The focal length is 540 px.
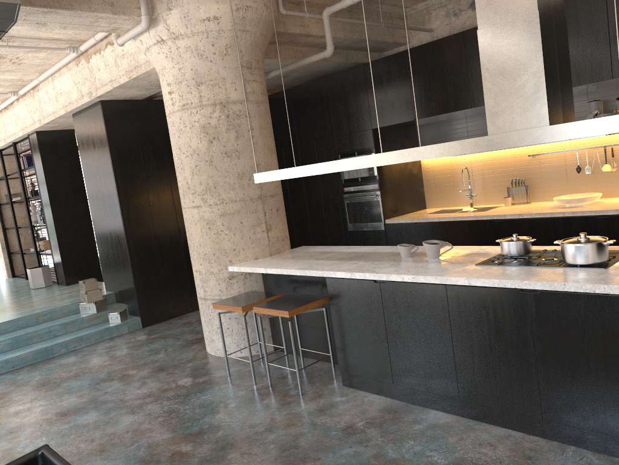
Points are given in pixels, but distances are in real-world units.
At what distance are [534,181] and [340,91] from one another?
9.17ft

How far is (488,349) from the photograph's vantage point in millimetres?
3281

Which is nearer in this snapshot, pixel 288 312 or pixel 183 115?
pixel 288 312

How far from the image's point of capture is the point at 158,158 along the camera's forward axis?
24.2ft

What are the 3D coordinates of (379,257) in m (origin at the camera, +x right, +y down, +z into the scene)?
(0.58, 0.21, 4.45)

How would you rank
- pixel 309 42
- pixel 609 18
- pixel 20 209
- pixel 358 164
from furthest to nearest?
1. pixel 20 209
2. pixel 309 42
3. pixel 609 18
4. pixel 358 164

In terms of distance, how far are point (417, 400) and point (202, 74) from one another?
3.48 m

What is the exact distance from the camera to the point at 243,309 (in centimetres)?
452

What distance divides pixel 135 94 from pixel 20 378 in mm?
3589

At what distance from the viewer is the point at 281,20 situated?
19.6 feet

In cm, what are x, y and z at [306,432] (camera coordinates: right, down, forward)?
(-2, 135, 363)

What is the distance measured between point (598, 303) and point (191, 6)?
159 inches

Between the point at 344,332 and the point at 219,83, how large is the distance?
2654 millimetres

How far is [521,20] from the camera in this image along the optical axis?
3.07 metres

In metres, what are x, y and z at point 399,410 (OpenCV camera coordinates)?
(0.63, 1.25, 3.75)

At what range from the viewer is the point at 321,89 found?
25.0ft

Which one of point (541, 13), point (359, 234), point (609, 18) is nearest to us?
point (541, 13)

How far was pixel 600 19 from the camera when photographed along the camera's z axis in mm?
4954

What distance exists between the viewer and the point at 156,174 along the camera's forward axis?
7.35m

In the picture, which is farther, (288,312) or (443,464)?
(288,312)

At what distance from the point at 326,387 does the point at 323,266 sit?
982 mm

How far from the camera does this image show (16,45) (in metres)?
6.17

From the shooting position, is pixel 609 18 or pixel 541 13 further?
pixel 609 18
